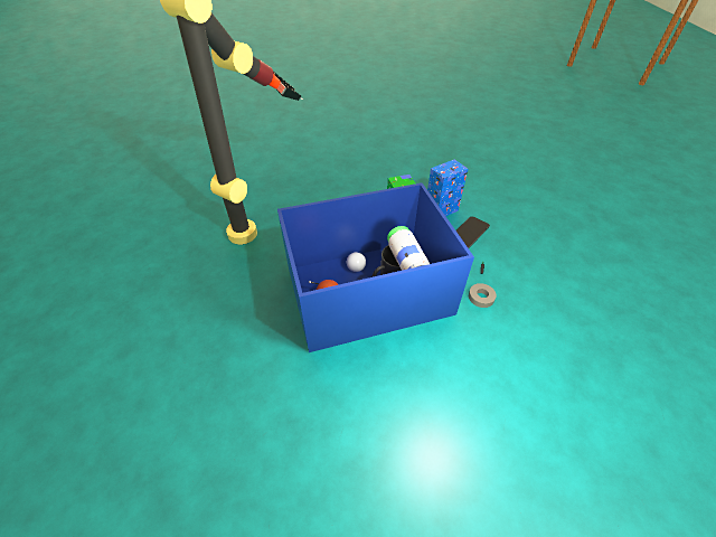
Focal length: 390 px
- farther target (the phone at (472, 231), the jar at (406, 248)): phone
- the box at (448, 186) distance to camera (m): 1.22
- farther item, the spot at (363, 414) vs the spot at (646, 228): spot at (646, 228)
- nearest to cam (the spot at (229, 207)|the spot at (209, 205)): spot at (229, 207)
- closest between the spot at (463, 235) and the spot at (671, 359): spot at (671, 359)
